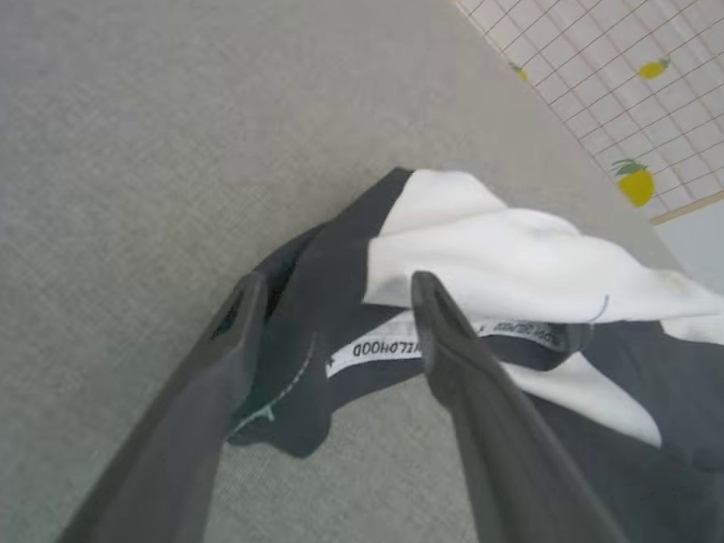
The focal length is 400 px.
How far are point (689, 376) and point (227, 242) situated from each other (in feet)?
0.984

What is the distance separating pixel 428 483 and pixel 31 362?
16.5 centimetres

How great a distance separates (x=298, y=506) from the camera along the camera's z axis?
0.505 ft

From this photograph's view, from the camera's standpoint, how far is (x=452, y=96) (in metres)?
0.292

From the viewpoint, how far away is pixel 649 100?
29.33 inches

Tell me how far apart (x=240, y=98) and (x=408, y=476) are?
0.196 metres

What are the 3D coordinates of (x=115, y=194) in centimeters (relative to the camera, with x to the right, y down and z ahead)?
(-9.9, -3.1, 15.0)

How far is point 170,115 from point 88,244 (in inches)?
2.84

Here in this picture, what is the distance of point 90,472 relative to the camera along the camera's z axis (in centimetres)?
12.7

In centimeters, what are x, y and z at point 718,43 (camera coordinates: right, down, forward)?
(57.5, -36.8, 64.9)

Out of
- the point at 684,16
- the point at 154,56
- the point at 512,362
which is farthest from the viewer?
the point at 684,16

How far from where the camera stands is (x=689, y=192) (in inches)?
32.09

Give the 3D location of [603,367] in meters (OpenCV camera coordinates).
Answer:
(0.141, 0.056, 0.247)

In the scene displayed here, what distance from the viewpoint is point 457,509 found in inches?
7.29

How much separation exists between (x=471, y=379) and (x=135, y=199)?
0.474 ft

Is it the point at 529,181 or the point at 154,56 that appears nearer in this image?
the point at 154,56

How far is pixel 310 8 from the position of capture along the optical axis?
0.249 meters

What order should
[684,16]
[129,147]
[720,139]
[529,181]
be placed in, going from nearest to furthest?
[129,147] → [529,181] → [684,16] → [720,139]

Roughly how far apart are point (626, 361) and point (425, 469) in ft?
0.505

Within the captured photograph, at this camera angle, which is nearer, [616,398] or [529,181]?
[616,398]

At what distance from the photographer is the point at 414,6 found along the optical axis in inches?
12.68

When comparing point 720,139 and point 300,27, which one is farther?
point 720,139

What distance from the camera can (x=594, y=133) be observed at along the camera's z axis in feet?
2.701
